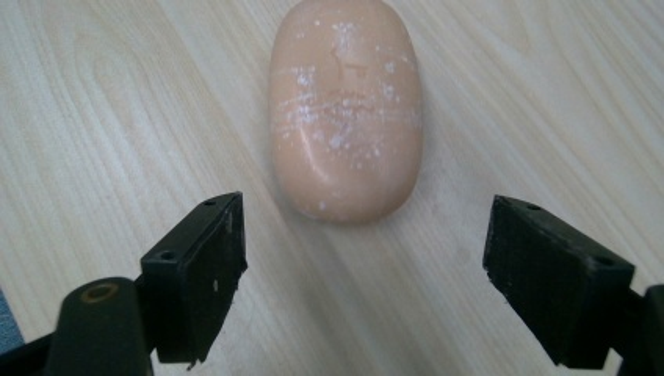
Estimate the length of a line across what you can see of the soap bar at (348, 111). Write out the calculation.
Real size ≈ 5.5 cm
Opposite edges: (270, 111), (420, 111)
Size in pixels = 420 - 270 = 150 px
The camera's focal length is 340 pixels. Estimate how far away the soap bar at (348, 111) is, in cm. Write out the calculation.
Depth = focal length × real size / size in pixels = 340 × 5.5 / 150 = 12.5 cm
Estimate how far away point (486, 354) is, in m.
0.133
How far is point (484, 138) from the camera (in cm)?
14.5
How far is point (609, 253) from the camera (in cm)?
6.4
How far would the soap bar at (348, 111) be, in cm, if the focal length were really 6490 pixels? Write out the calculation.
Depth = focal length × real size / size in pixels = 6490 × 5.5 / 150 = 238.0 cm
